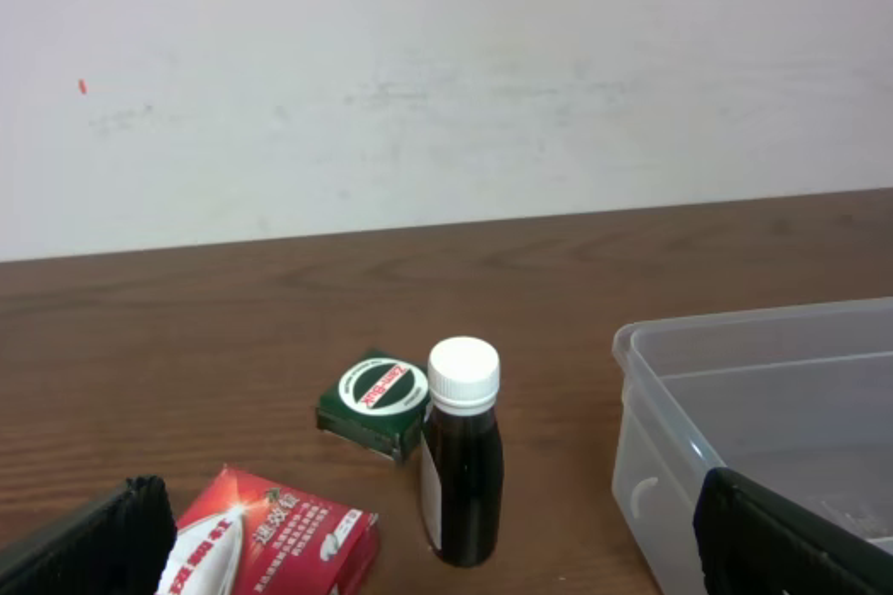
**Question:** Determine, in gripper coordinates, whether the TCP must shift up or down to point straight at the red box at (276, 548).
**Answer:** down

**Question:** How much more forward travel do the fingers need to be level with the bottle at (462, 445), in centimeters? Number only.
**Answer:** 11.4

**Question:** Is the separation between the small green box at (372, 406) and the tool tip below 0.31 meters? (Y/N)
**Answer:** Y

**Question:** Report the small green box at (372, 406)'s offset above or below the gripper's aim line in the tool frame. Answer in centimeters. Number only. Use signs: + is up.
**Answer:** -13.0

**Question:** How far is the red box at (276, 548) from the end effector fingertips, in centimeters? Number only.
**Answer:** 17.4

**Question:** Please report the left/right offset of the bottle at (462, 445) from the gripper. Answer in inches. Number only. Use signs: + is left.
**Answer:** -0.7

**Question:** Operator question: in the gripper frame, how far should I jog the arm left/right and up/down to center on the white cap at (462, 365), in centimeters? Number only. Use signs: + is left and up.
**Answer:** [-1.8, -4.9]

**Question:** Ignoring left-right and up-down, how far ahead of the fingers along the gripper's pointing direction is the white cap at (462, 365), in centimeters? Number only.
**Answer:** 12.1

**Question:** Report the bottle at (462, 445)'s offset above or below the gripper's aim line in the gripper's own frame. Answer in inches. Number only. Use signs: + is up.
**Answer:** -3.3

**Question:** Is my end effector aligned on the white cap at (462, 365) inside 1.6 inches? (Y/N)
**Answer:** N

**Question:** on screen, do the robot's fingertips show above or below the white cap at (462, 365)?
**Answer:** below

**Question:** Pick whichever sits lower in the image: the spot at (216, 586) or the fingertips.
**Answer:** the spot at (216, 586)

